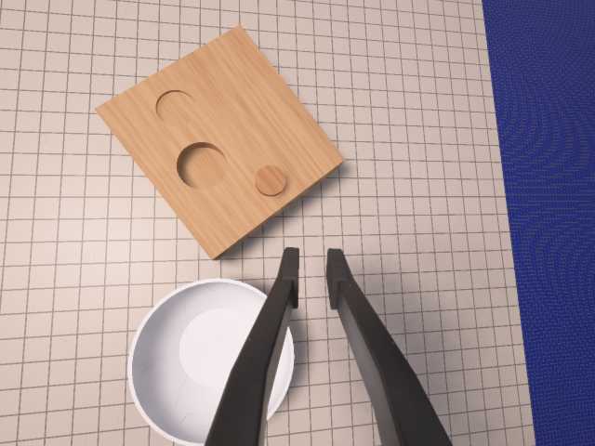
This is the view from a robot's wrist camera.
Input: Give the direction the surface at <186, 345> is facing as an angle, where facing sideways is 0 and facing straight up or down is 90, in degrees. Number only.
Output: 90
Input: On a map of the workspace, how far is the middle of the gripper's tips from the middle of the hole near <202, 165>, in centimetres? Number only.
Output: 11
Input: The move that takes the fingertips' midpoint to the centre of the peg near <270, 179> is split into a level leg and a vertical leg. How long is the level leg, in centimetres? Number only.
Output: 7
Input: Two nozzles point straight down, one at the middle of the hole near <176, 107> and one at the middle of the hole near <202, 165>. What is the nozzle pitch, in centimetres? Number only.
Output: 6
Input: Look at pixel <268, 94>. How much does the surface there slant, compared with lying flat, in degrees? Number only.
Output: 0
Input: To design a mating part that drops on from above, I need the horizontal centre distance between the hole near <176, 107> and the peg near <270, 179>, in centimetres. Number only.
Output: 10
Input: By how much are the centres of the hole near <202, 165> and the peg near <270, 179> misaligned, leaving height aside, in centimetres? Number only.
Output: 6
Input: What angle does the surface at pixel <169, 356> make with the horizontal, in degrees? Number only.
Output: 35
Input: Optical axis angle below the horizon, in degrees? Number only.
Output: 78
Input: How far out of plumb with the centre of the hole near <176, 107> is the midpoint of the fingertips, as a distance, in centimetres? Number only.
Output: 17
